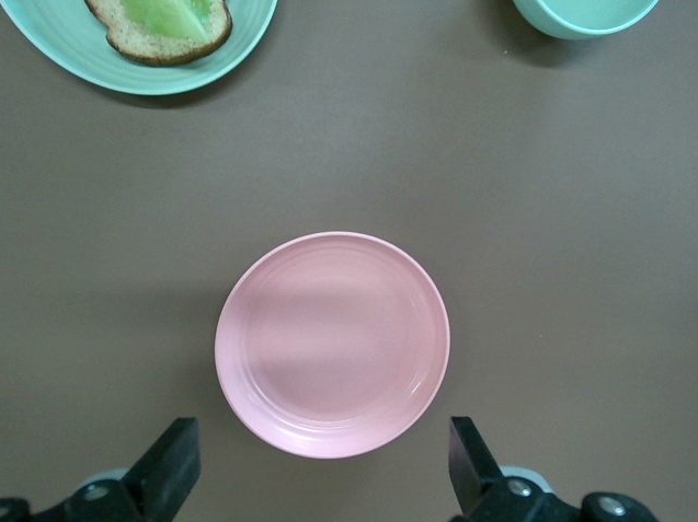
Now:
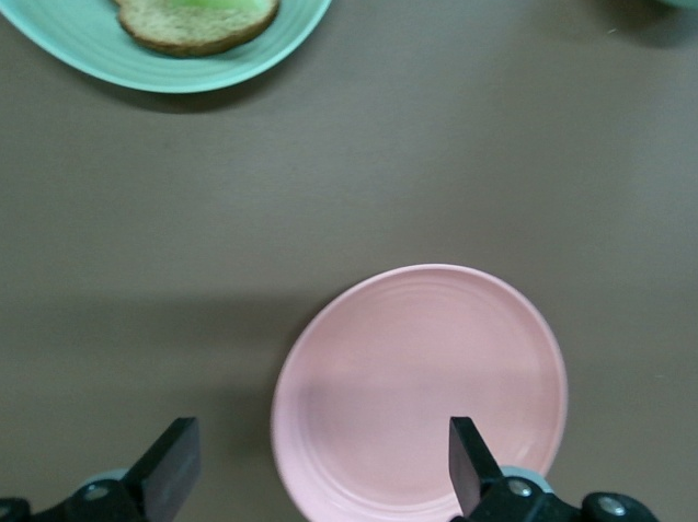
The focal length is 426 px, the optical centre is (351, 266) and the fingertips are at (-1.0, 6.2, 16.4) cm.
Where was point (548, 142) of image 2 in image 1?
[450, 140]
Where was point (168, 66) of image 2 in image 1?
[145, 73]
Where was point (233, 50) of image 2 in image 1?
[195, 62]
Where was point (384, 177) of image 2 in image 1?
[313, 163]
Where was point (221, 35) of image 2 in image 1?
[184, 51]
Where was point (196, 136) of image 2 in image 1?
[167, 128]
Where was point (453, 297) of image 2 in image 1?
[363, 260]
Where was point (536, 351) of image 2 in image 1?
[430, 308]
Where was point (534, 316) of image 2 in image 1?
[428, 280]
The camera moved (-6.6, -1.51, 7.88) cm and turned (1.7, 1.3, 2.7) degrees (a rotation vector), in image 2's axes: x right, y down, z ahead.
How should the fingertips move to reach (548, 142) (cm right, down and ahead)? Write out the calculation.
Match in image 1: (450, 140)
Lens distortion: small
Without the rotation = (450, 140) rotated by (-1.7, -1.3, -2.7) degrees = (433, 150)
Shift in x = 433 - 548 = -115 px
Pixels from centre = 433 - 351 = 82 px
Depth = (focal length × move right - pixels from centre × move ahead) / shift = (426 × (-6.6) - 82 × 7.88) / (-115) = (-2811.6 - 646.16) / (-115) = -3457.76 / (-115) = 30.1 cm
Right of the camera = (x - centre x) × depth / focal length = (548 - 351) × 30.1 / 426 = 13.9 cm
Down from the camera = (y - centre y) × depth / focal length = (142 - 266) × 30.1 / 426 = -8.8 cm
From the fingertips = (right, down, depth) - fingertips = (13.9, -8.8, 30.1) - (-1.0, 6.2, 16.4) = (14.9, -15.0, 13.7) cm
Is that point where the fingertips would close? no
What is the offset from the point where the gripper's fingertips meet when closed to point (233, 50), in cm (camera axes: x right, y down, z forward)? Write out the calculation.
Match in image 1: (195, 62)
Lens distortion: small
Without the rotation = (195, 62) rotated by (-1.7, -1.3, -2.7) degrees = (177, 83)
Shift in x = 177 - 233 = -56 px
Pixels from centre = 177 - 351 = -174 px
Depth = (focal length × move right - pixels from centre × move ahead) / shift = (426 × (-6.6) - (-174) × 7.88) / (-56) = (-2811.6 - (-1371.12)) / (-56) = -1440.48 / (-56) = 25.7 cm
Right of the camera = (x - centre x) × depth / focal length = (233 - 351) × 25.7 / 426 = -7.1 cm
Down from the camera = (y - centre y) × depth / focal length = (50 - 266) × 25.7 / 426 = -13.0 cm
From the fingertips = (right, down, depth) - fingertips = (-7.1, -13.0, 25.7) - (-1.0, 6.2, 16.4) = (-6.1, -19.2, 9.3) cm
Is that point where the fingertips would close? no
